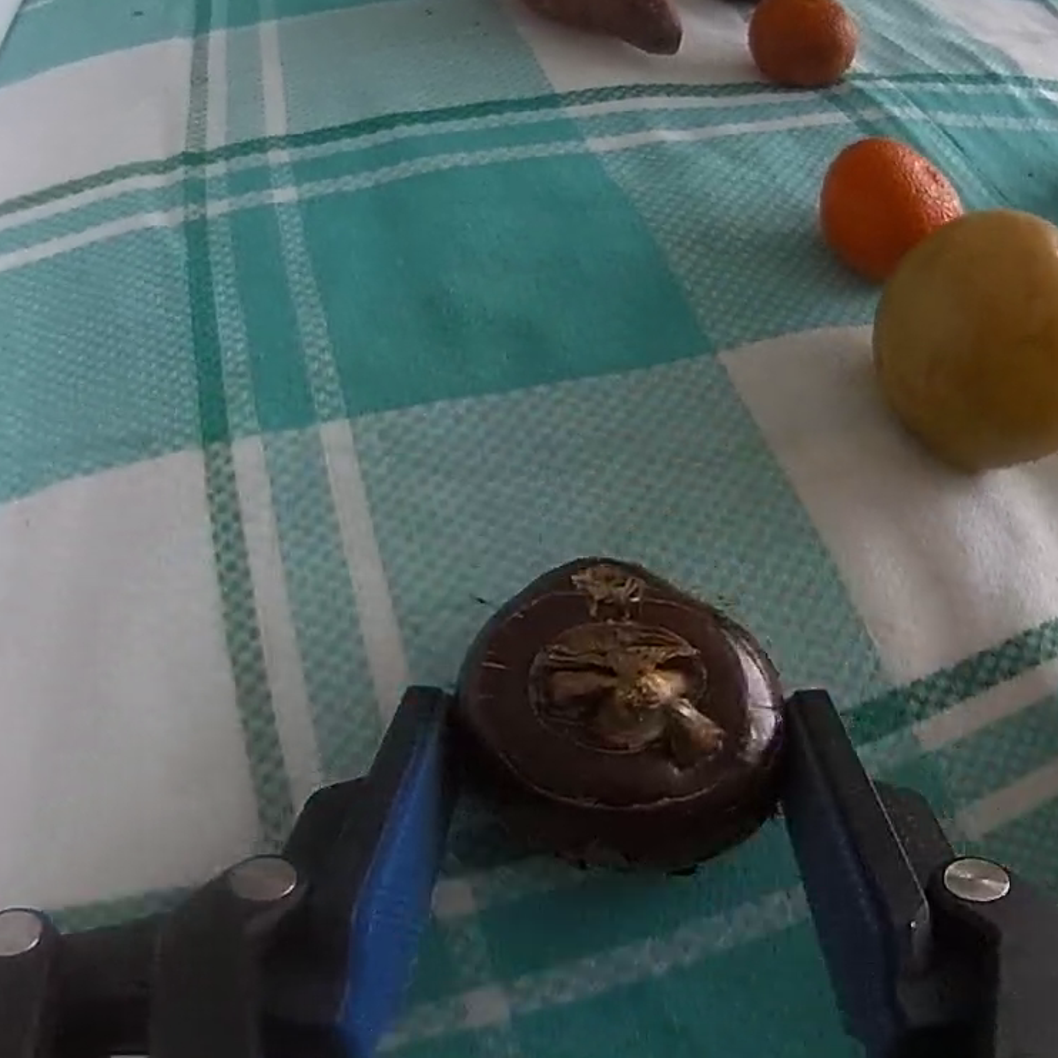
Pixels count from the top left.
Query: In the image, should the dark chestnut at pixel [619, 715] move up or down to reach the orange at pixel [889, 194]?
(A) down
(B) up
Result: B
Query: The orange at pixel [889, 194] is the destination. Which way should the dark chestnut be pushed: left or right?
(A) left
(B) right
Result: B
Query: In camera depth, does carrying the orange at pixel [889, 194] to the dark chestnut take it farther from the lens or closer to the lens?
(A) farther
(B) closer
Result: B
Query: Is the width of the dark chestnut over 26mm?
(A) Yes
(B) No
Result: A
